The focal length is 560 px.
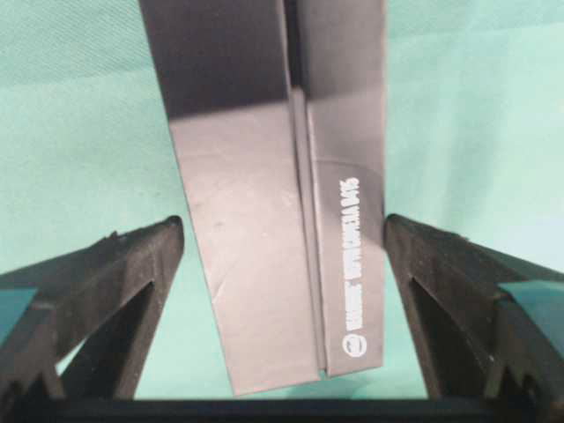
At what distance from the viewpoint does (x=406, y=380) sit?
0.348m

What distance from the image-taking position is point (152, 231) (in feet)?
0.503

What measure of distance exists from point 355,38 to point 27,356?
9.3 cm

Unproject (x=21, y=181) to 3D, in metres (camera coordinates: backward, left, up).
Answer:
(-0.231, 0.104, 0.011)

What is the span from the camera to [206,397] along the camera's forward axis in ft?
1.075

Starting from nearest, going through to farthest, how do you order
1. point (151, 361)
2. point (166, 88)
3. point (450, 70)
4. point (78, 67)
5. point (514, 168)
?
point (166, 88)
point (78, 67)
point (450, 70)
point (514, 168)
point (151, 361)

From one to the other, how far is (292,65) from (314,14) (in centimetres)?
1.2

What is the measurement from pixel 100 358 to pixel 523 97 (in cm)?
20.9

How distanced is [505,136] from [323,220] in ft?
0.474

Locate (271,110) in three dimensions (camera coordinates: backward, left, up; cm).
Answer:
(-13.4, 0.0, 2.3)

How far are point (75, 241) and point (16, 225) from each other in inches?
1.00

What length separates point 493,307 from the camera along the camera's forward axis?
0.098 metres

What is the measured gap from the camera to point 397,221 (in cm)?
15.5

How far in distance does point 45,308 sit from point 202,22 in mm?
67

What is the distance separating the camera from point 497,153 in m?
0.264

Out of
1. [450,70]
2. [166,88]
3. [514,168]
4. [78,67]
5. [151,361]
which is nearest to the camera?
[166,88]

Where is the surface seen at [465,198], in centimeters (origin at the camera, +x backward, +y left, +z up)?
(-27.7, -9.5, 0.4)

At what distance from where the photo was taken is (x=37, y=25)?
0.197 meters

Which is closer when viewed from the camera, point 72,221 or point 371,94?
point 371,94

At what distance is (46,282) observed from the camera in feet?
0.352

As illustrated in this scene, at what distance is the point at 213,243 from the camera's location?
0.504 feet

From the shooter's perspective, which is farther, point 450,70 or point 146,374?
point 146,374

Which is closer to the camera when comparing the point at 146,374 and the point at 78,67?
the point at 78,67
